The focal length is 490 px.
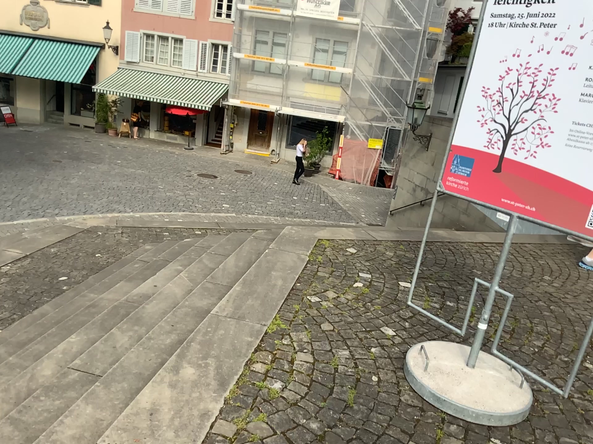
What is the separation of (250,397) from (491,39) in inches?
80.9

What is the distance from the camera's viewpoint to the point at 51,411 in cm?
230

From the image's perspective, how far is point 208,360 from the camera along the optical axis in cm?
239

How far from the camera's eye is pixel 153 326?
3.18m

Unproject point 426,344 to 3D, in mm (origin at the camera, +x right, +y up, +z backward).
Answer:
(746, -679, -2734)

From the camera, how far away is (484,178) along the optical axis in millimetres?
2438

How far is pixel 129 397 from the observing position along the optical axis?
2.27 m

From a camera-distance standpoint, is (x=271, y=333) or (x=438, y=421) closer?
(x=438, y=421)

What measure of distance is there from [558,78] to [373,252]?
8.26 feet

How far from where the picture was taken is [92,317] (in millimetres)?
3734

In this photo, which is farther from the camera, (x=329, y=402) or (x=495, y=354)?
(x=495, y=354)

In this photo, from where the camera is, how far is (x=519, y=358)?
3.05 meters

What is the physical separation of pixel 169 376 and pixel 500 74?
2.11m

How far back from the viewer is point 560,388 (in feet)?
9.14

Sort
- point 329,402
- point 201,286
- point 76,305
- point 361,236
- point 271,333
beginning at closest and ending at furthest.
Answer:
point 329,402 → point 271,333 → point 201,286 → point 76,305 → point 361,236

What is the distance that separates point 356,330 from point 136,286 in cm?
222

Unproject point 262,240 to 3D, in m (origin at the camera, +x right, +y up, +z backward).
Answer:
(-0.29, -0.18, -4.75)

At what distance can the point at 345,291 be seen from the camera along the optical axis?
3516 mm

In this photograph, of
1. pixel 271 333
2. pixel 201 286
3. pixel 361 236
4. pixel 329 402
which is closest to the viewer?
pixel 329 402

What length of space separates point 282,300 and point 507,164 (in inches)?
62.0

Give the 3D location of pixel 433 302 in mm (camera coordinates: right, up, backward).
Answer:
(1014, -579, -3535)

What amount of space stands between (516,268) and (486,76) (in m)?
2.80
